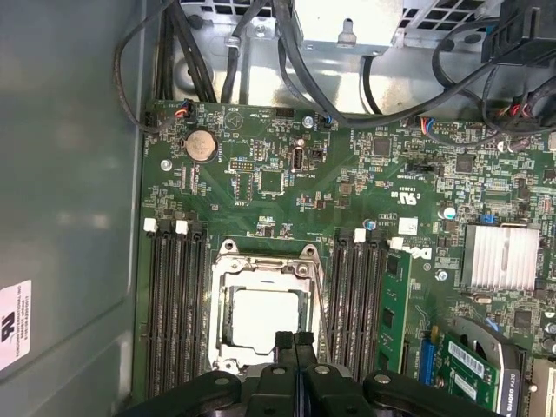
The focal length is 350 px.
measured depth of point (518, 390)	17.2 centimeters
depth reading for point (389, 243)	22.4 centimeters
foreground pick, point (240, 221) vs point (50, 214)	Point (50, 214)
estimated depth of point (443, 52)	24.7 centimeters
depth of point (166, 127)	21.8 centimeters
